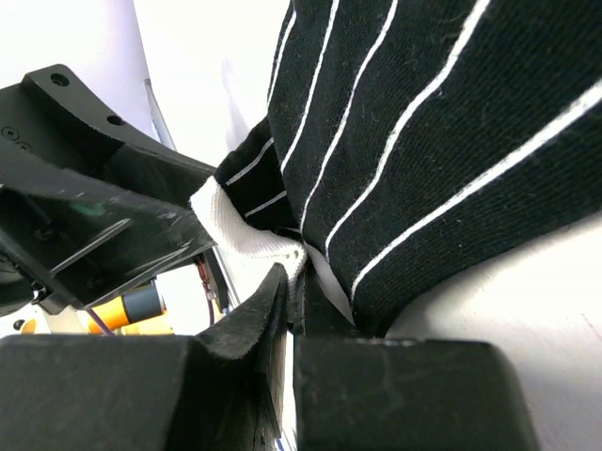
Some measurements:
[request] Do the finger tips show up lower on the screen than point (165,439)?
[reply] No.
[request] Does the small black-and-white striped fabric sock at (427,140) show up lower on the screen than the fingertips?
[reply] No.
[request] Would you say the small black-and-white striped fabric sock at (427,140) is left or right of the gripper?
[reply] Should be right.
